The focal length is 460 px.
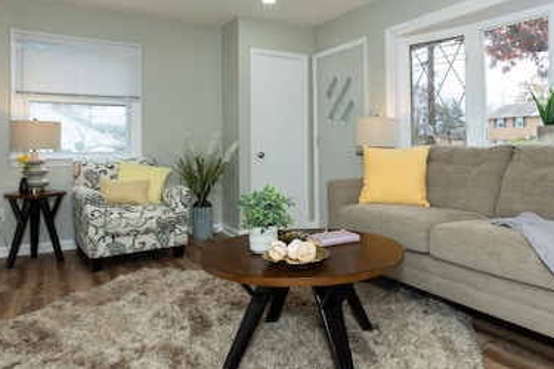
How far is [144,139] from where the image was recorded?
4851mm

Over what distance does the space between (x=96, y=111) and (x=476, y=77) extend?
3560mm

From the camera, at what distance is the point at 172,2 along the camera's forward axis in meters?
4.30

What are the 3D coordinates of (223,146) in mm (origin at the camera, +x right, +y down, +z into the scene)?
(-566, -431, 5140)

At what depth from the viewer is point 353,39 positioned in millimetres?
4352

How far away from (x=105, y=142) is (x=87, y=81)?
61 centimetres

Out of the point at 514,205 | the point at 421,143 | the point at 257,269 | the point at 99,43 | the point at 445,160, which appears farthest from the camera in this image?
the point at 99,43

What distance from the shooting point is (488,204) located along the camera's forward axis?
279 cm

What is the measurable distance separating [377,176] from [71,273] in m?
2.43

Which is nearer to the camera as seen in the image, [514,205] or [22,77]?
[514,205]

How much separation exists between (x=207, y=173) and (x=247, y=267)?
2.98 metres

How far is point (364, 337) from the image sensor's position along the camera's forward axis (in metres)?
2.28

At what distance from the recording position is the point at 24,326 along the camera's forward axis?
268 cm

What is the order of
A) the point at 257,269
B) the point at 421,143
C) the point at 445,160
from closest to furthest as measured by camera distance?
the point at 257,269 → the point at 445,160 → the point at 421,143

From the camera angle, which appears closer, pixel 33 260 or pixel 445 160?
pixel 445 160

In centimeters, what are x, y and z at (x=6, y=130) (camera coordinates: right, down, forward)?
(-235, -50, 435)

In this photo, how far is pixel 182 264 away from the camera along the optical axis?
12.7 feet

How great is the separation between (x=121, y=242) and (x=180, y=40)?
2.30 metres

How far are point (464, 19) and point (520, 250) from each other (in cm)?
203

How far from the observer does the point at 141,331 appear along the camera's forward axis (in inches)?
99.4

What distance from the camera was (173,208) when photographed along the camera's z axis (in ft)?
13.4

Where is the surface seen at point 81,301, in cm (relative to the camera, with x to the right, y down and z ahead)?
(-117, 70, 306)

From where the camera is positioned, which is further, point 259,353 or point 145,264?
point 145,264
